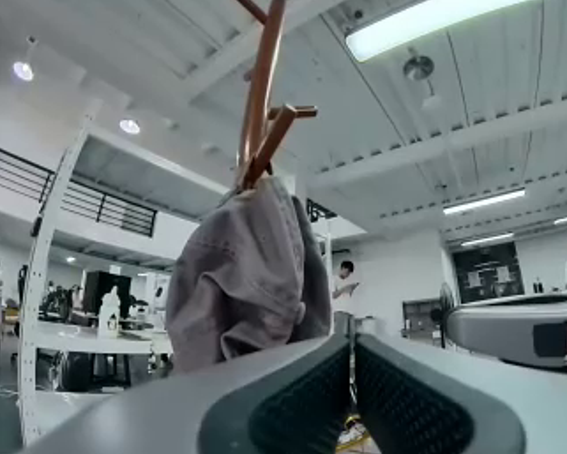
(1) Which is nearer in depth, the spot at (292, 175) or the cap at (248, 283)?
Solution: The cap at (248, 283), by the look of it.
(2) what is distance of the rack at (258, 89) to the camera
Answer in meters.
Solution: Around 0.34 metres.
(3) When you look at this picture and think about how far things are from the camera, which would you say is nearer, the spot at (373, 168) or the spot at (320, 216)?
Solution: The closer one is the spot at (373, 168).
